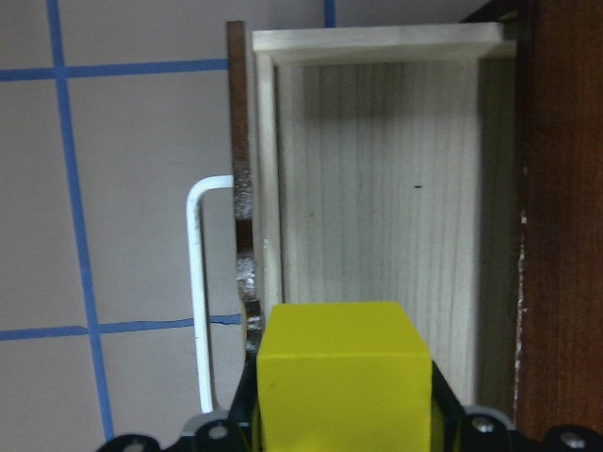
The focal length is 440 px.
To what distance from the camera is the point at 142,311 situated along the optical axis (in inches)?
16.72

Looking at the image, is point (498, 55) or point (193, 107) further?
point (193, 107)

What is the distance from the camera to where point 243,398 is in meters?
0.128

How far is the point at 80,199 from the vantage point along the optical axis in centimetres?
40.3

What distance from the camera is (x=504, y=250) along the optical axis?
0.303 m

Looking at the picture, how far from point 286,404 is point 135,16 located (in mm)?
373

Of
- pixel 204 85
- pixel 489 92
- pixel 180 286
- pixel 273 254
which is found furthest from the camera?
pixel 180 286

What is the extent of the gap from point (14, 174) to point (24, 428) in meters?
0.256

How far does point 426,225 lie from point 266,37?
0.158 m

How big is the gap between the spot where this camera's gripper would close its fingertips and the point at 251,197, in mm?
103

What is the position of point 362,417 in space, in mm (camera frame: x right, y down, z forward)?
(17, 56, 130)

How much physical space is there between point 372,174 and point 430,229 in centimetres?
5.5

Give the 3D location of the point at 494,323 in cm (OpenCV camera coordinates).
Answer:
(13.6, 6.8, 31.1)

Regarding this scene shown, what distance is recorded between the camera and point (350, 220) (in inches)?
11.64

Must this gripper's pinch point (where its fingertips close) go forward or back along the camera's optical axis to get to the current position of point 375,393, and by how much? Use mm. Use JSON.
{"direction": "back", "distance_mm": 32}

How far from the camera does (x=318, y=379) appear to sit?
0.128m

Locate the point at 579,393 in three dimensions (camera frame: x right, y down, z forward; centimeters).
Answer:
(14.5, 8.7, 22.9)

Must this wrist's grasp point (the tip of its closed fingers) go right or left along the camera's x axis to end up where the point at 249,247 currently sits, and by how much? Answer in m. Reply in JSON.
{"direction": "left", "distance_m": 0.041}

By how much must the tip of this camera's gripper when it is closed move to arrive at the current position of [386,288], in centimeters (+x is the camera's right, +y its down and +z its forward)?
(4.5, -1.5, 14.5)

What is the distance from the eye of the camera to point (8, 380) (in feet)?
1.406

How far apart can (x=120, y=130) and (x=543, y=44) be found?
33.8 cm

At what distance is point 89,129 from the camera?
39.3cm

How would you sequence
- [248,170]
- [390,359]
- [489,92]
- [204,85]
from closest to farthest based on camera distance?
[390,359] < [248,170] < [489,92] < [204,85]

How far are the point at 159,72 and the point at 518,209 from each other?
319 millimetres

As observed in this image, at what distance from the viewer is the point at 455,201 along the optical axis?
0.296 metres

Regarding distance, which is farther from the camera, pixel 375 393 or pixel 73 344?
pixel 73 344

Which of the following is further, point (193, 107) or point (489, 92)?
point (193, 107)
